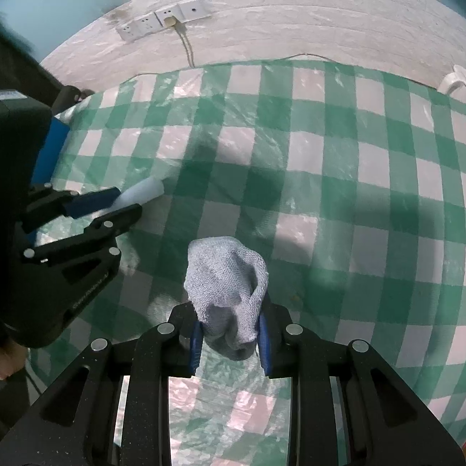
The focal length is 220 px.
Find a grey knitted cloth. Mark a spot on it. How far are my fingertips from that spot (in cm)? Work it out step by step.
Where the fingertips would meet: at (231, 293), depth ≈ 12.9 cm
Grey knitted cloth: at (226, 279), depth ≈ 9.2 cm
Ahead = object depth - fingertip depth = 9.2 - 12.9 = -3.7 cm
Right of the fingertips ≈ -0.3 cm
Down from the fingertips ≈ -1.7 cm
Distance = sqrt(ahead^2 + right^2 + down^2) = sqrt((-3.7)^2 + (-0.3)^2 + (-1.7)^2) = 4.1 cm
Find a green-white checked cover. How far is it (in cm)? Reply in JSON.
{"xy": [371, 190], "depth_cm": 14.6}
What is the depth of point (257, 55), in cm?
58.4
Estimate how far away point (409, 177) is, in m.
0.136
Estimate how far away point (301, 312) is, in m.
0.145
